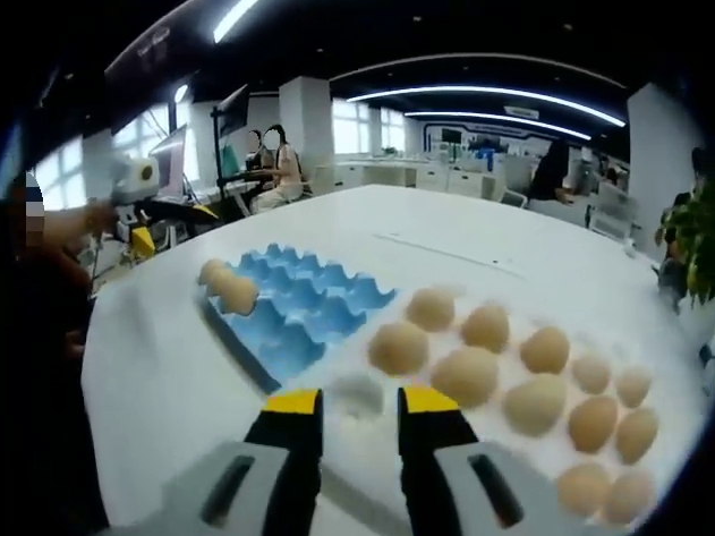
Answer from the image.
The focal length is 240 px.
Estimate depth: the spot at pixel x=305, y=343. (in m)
Seen from the camera, the spot at pixel x=305, y=343 lies at a depth of 0.181 meters.

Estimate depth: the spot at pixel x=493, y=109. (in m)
Seen from the camera, the spot at pixel x=493, y=109 lies at a depth of 4.478 meters.

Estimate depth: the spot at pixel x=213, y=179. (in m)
Seen from the camera, the spot at pixel x=213, y=179 lies at a depth of 3.514 meters.

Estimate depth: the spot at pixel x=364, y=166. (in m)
Seen from the camera, the spot at pixel x=364, y=166 lies at a depth of 3.031 meters.

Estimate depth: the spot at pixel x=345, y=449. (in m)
Seen from the camera, the spot at pixel x=345, y=449 lies at a depth of 0.097 meters.

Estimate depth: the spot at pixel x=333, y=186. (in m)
Seen from the camera, the spot at pixel x=333, y=186 lies at a depth of 3.553 meters.

